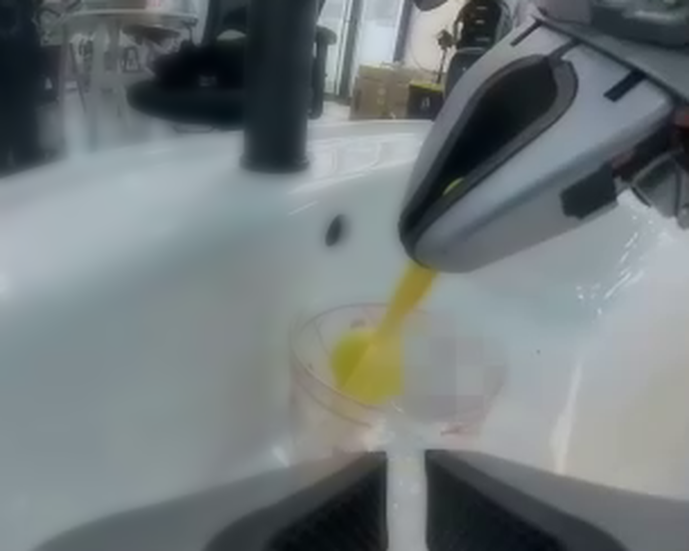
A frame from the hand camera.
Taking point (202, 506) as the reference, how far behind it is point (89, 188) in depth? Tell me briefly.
Just about 8.2cm.
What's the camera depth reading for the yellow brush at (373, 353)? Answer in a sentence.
That's 16.7cm.
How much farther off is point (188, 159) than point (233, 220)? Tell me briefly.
4.8cm farther.
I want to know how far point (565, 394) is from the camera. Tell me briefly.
22.5cm, roughly.
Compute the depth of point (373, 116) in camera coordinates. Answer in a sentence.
It's roughly 331.7cm from the lens.
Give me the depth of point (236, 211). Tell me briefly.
16.0cm, roughly.
